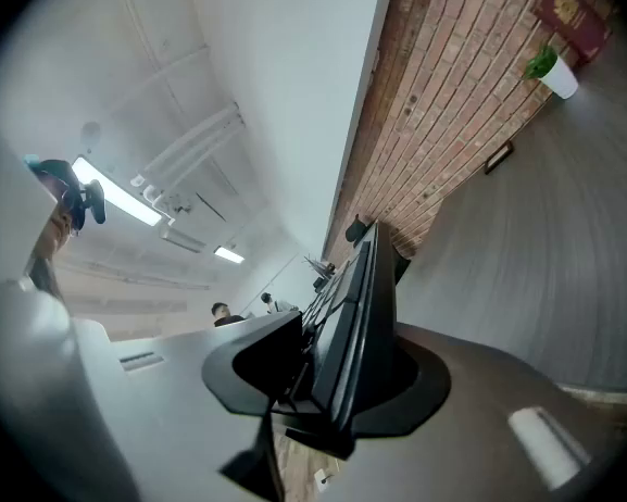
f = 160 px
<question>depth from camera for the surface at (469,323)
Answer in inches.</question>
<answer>8.3 in.</answer>
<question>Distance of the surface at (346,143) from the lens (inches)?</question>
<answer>I'd say 32.9 in.</answer>
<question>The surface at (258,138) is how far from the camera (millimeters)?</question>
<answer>About 1493 mm.</answer>
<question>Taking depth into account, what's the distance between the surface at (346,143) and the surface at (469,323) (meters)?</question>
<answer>It's about 1.001 m.</answer>
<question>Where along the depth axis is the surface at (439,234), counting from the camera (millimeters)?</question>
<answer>Looks like 569 mm.</answer>
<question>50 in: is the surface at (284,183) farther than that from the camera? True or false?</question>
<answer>true</answer>
